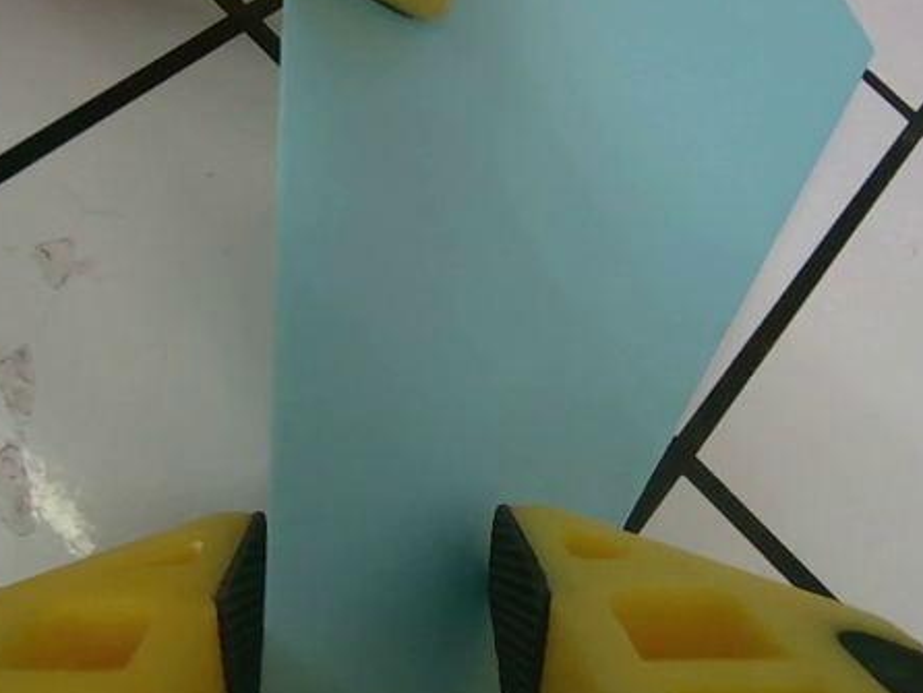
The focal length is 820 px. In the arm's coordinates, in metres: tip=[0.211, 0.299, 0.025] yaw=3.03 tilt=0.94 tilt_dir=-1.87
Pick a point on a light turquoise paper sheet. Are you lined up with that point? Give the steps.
Light turquoise paper sheet: at (539, 280)
Going straight down, the gripper lands at: (382, 555)
Error right in the picture ≈ 0.022 m
Error up in the picture ≈ 0.036 m
Picture right, in the arm's axes = (cos(yaw), sin(yaw)) = (cos(3.03), sin(3.03)) = (-0.994, 0.111)
Picture up, in the arm's axes = (-sin(yaw), cos(yaw)) = (-0.111, -0.994)
Move = error right × picture right + error up × picture up = 0.022 × (-0.994, 0.111) + 0.036 × (-0.111, -0.994) = (-0.026, -0.033) m
Target = tip + move = (0.211, 0.299) + (-0.026, -0.033) = (0.185, 0.266) m
Distance to move = √((-0.026)² + (-0.033)²) = 0.042 m
Lined up (within 0.02 m)? 0.042 ≥ 0.02, so no
